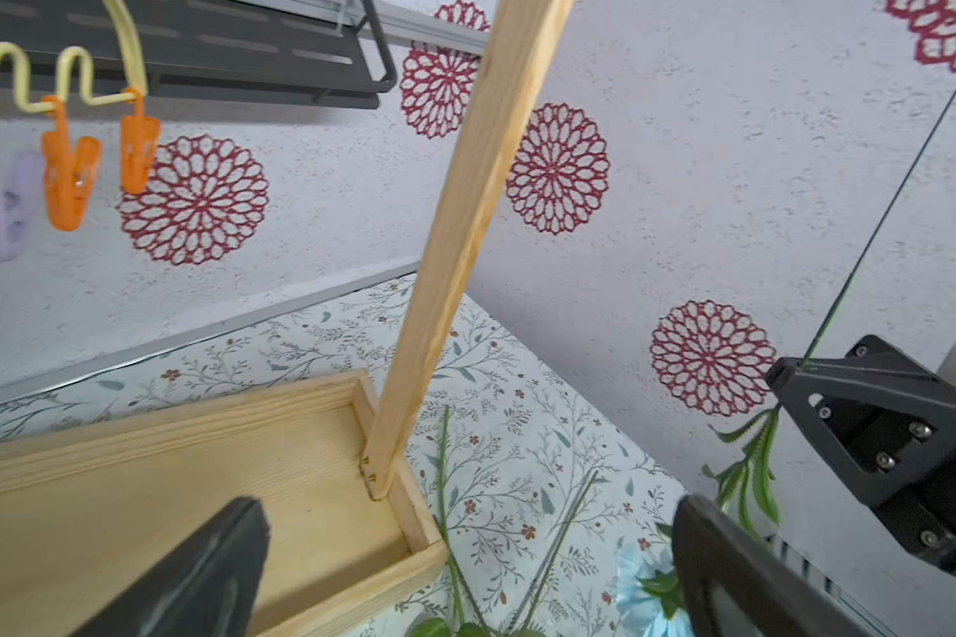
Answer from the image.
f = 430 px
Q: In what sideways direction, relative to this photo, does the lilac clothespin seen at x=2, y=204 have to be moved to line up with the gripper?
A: right
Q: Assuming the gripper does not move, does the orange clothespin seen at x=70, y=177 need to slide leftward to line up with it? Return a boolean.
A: false
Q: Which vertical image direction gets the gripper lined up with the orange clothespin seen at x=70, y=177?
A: up
